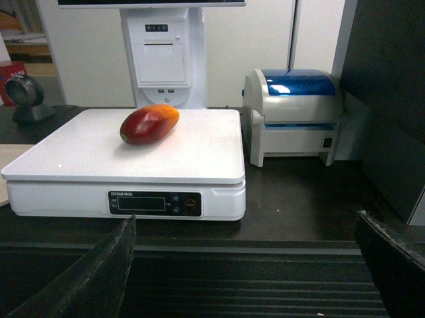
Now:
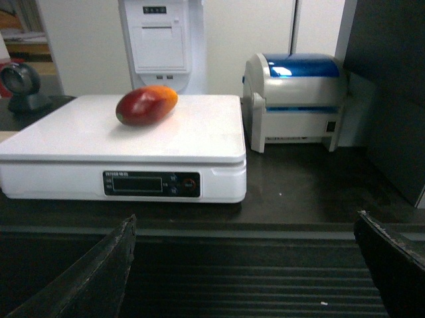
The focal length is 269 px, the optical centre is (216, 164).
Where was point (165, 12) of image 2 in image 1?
[166, 30]
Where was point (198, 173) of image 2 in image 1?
[199, 194]
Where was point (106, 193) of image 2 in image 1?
[111, 212]
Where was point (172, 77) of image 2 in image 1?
[173, 91]
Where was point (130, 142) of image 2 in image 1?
[134, 162]
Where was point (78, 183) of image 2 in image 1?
[85, 202]
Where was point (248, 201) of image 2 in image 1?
[247, 218]
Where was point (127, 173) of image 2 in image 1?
[132, 193]
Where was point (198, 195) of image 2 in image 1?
[199, 214]
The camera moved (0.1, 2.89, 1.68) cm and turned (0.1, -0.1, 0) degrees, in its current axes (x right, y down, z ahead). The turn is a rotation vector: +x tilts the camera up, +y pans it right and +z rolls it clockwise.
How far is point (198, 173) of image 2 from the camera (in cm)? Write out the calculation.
In image 1: (199, 194)
Lens distortion: small
Without the rotation = (199, 194) rotated by (-0.1, 0.1, 0) degrees = (199, 194)
Disparity in y = 194 − 173 = 21 px
Pixels from centre = 194 − 164 = 30 px
Depth = (focal length × move down − pixels from centre × move ahead) / disparity = (269 × 2.89 − 30 × 1.68) / 21 = (777.41 − 50.4) / 21 = 727.01 / 21 = 34.6 cm
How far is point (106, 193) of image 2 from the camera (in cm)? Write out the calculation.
In image 1: (111, 212)
Lens distortion: small
Without the rotation = (111, 212) rotated by (-0.1, 0.1, 0) degrees = (112, 212)
Disparity in y = 212 − 193 = 19 px
Pixels from centre = 212 − 164 = 48 px
Depth = (focal length × move down − pixels from centre × move ahead) / disparity = (269 × 2.89 − 48 × 1.68) / 19 = (777.41 − 80.64) / 19 = 696.77 / 19 = 36.7 cm
